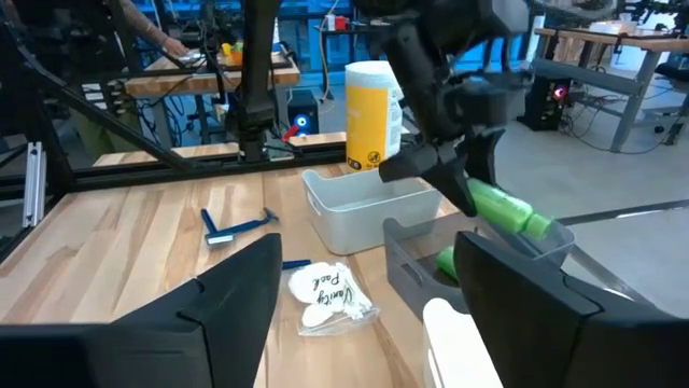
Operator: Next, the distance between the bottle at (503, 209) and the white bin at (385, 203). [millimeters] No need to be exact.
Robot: 157 millimetres
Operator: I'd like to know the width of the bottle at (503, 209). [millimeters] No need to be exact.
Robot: 32 millimetres
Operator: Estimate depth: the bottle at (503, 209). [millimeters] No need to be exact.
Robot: 355 millimetres
